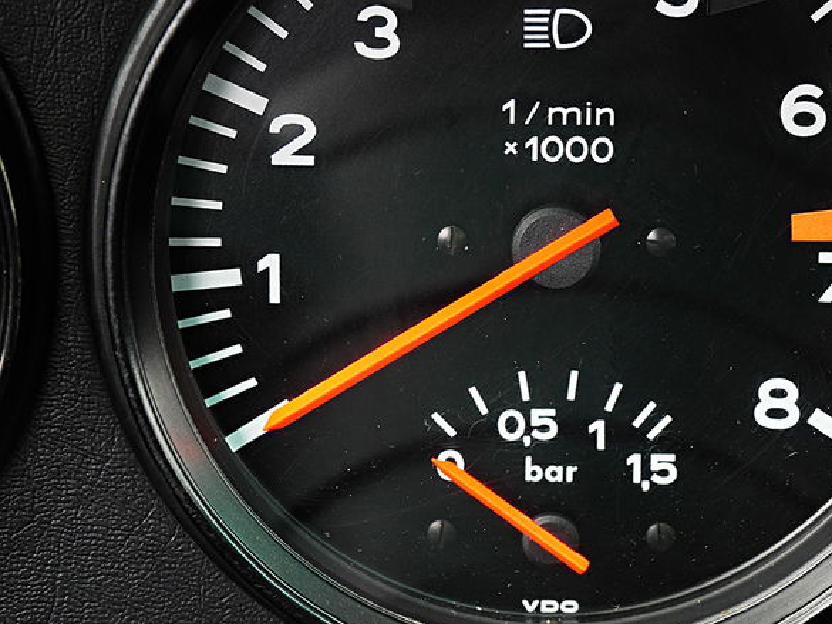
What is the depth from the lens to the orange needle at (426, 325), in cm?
42.1
